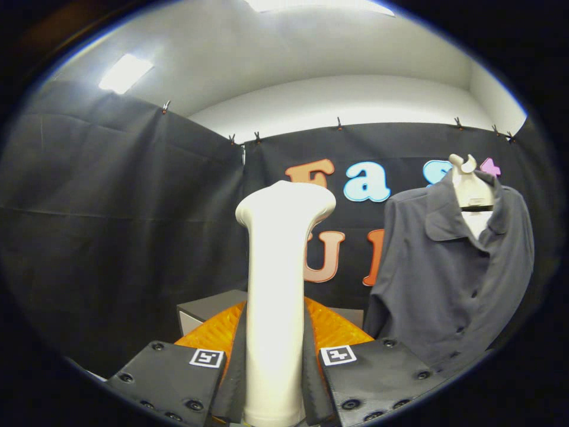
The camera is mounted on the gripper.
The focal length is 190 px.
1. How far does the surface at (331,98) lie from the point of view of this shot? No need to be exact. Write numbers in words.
One hundred seventy-one centimetres
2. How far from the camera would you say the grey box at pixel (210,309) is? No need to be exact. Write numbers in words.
Fifty-three centimetres
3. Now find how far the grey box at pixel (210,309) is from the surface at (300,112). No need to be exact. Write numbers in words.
Two hundred eight centimetres
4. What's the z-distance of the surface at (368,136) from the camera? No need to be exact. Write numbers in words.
One hundred two centimetres
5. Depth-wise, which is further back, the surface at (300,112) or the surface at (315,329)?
The surface at (300,112)
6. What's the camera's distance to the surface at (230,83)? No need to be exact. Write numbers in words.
One hundred ninety-eight centimetres
